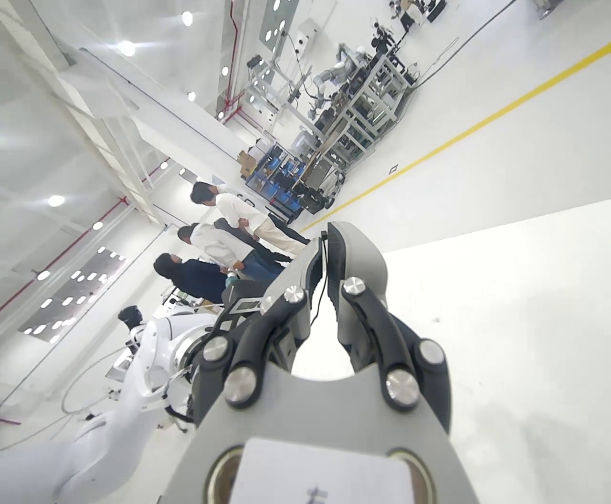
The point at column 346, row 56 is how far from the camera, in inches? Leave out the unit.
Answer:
139.4
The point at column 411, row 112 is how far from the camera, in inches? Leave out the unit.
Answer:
127.3
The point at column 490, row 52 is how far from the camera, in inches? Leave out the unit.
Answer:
90.0
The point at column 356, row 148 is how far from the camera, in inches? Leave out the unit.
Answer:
163.3
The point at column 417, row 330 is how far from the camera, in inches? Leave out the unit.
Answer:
15.5
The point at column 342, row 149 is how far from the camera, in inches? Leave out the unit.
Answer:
167.2
